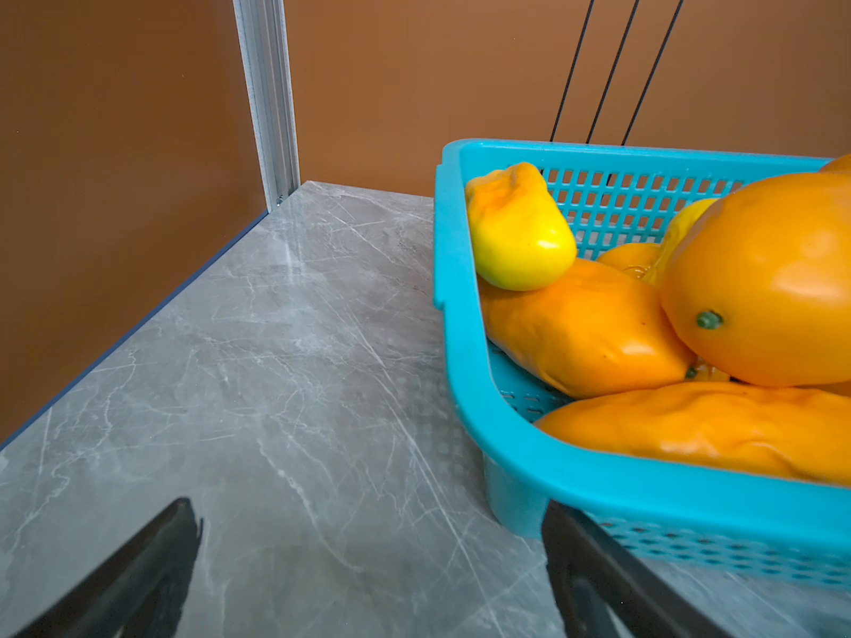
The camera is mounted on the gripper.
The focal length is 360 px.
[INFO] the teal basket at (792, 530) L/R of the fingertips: right
